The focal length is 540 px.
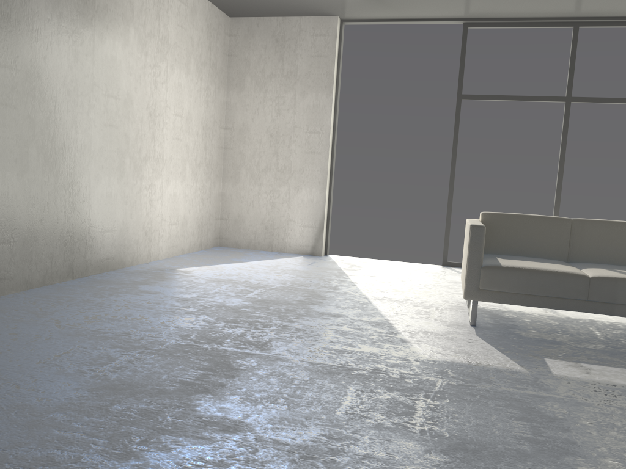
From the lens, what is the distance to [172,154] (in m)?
4.92

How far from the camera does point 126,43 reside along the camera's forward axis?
4103 mm

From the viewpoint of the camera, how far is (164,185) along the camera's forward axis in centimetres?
482

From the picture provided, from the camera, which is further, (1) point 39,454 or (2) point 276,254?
(2) point 276,254

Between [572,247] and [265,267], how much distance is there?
98.3 inches

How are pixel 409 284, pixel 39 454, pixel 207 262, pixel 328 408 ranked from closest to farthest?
pixel 39 454 < pixel 328 408 < pixel 409 284 < pixel 207 262

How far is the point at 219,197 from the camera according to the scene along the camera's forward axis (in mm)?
6007

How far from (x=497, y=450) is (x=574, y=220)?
234 centimetres

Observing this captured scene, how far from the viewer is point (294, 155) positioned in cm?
579

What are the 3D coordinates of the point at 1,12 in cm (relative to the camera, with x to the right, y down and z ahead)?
(-171, -122, 298)

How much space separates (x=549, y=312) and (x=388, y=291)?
1.12 metres

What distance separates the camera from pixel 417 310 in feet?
11.4

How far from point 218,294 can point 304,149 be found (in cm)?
260

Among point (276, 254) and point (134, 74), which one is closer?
point (134, 74)

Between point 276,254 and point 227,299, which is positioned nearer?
point 227,299

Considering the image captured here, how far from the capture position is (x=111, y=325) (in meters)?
2.70

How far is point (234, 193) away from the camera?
5995 millimetres

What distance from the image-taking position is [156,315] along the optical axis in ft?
9.66

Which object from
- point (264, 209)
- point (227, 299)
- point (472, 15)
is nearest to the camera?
point (227, 299)

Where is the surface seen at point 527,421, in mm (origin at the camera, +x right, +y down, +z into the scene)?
(736, 644, 1863)

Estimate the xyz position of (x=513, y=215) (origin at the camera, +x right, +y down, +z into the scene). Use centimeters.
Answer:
(134, -13, 362)

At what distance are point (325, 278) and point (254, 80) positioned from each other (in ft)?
8.43

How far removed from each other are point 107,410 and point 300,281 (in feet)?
8.50
